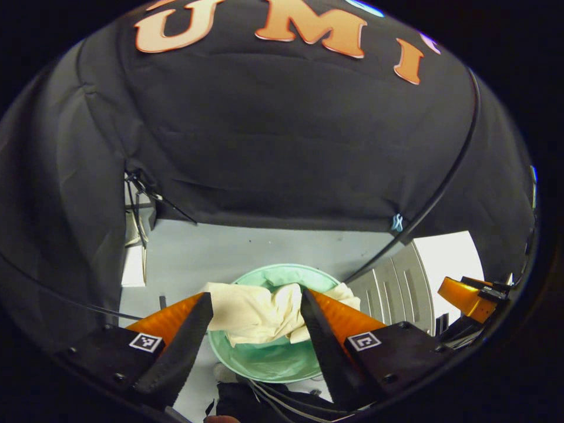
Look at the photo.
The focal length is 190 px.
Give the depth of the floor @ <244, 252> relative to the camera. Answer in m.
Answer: About 1.063 m.
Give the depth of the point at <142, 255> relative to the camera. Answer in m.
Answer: About 0.847 m.
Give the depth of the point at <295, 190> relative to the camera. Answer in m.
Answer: About 0.957 m.
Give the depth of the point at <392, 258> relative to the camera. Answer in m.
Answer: About 0.623 m.
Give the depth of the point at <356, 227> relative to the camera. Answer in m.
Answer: About 1.278 m.
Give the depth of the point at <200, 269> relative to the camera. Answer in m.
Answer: About 0.926 m.
